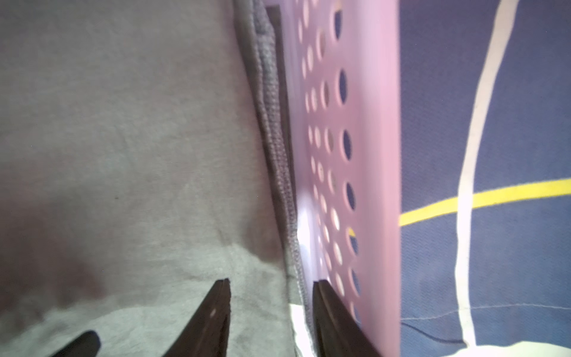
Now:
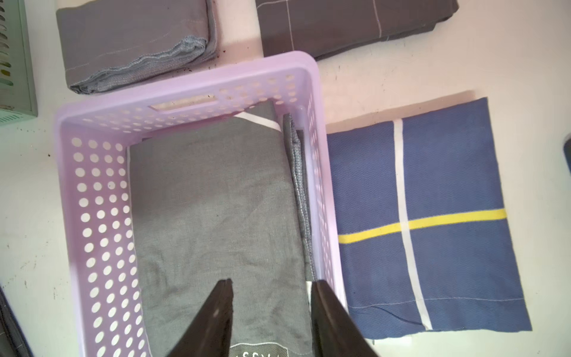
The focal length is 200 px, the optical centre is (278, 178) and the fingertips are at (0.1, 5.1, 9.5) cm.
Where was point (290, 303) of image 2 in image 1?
[263, 336]
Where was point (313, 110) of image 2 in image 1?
out of view
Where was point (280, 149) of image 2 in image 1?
[226, 46]
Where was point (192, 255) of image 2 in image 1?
[83, 268]
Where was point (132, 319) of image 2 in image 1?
out of view
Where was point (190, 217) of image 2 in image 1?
[56, 206]
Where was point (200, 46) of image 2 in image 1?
out of view
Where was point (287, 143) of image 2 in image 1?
[242, 33]
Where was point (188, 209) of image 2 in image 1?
[46, 191]
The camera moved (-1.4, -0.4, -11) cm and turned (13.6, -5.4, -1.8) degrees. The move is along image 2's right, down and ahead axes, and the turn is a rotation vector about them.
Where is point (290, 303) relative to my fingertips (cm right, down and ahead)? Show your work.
Same point in image 1: (263, 336)
Lens distortion: small
Corrected for the turn = (263, 336) rotated by (-13.6, 5.4, 1.8) degrees = (273, 432)
Disparity in y = 432 - 303 = 129 px
Pixels from centre = 432 - 178 = 254 px
Depth = (focal length * move down - pixels from centre * move ahead) / disparity = (200 * (-0.4) - 254 * (-11)) / 129 = (-80 - (-2794)) / 129 = 2714 / 129 = 21.0 cm
Right of the camera ≈ 1.3 cm
Down from the camera ≈ 12.2 cm
Offset = (right, down, depth) - fingertips = (1.3, 12.2, 21.0) - (0.1, 5.1, 9.5) = (1.2, 7.1, 11.5) cm
If I closed now, would that point be between the fingertips? no
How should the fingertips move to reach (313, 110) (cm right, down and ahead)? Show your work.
Same point in image 1: out of view, so can't triangulate
Depth ≈ 16.7 cm
Right of the camera ≈ 3.0 cm
Down from the camera ≈ -5.3 cm
Offset = (right, down, depth) - fingertips = (3.0, -5.3, 16.7) - (0.1, 5.1, 9.5) = (2.9, -10.4, 7.2) cm
If I closed now, would that point be between the fingertips? no
